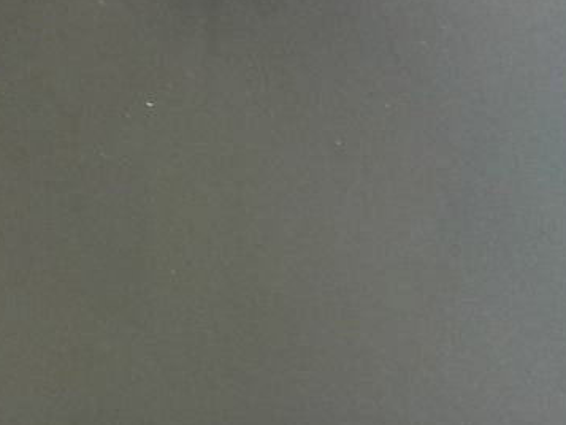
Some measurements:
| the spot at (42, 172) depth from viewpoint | 0.266 metres |
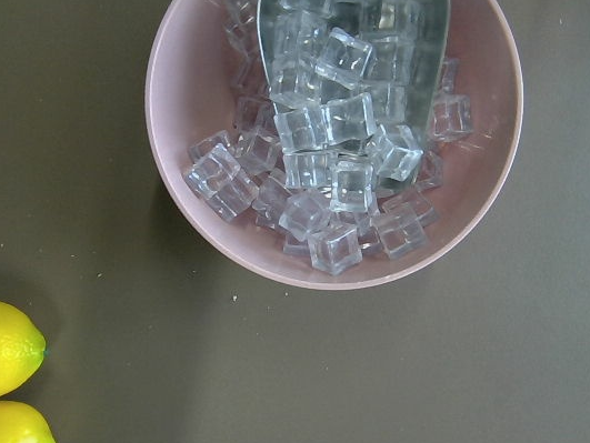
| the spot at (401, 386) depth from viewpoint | 0.379 metres |
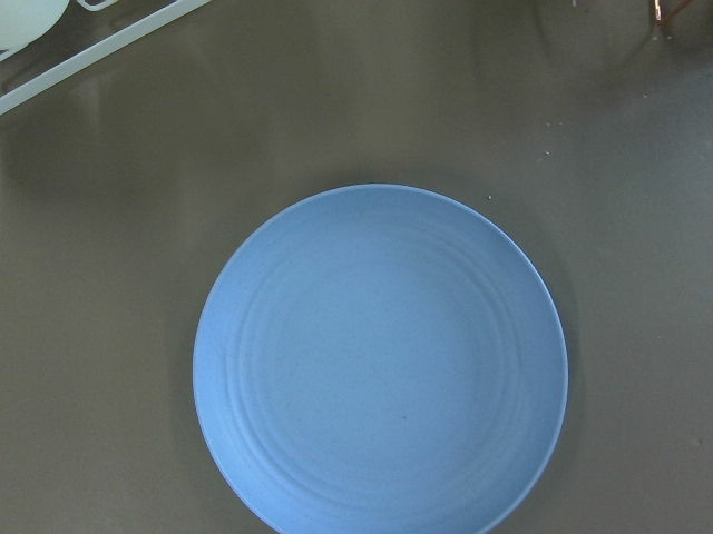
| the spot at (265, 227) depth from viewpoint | 0.315 metres |
